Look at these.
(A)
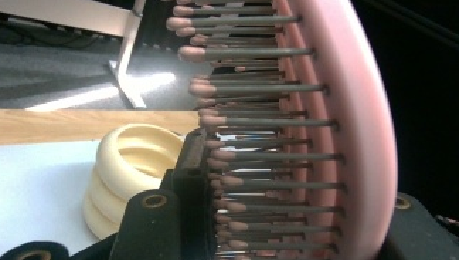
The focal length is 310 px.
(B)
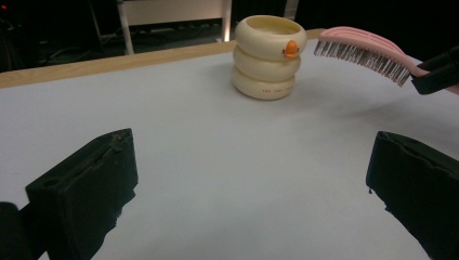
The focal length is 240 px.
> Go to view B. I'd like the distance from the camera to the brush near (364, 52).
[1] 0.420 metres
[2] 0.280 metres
2
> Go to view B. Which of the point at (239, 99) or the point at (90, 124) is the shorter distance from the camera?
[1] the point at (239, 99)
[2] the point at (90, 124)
2
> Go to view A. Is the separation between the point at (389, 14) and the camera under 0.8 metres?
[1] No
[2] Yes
1
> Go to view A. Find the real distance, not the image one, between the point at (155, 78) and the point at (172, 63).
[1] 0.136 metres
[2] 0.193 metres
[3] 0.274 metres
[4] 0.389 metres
4
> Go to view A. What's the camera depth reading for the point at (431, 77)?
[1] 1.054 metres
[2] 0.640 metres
1
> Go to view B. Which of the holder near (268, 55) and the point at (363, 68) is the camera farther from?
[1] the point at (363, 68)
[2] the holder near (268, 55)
1
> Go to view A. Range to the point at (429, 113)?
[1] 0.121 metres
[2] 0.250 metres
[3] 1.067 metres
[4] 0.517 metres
3
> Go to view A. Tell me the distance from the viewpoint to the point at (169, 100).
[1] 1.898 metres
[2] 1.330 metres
1
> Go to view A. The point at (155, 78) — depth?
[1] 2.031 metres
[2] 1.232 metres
1
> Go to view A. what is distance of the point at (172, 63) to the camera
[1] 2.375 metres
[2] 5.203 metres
1
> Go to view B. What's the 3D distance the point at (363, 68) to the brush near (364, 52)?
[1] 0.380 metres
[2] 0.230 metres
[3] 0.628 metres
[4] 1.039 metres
2
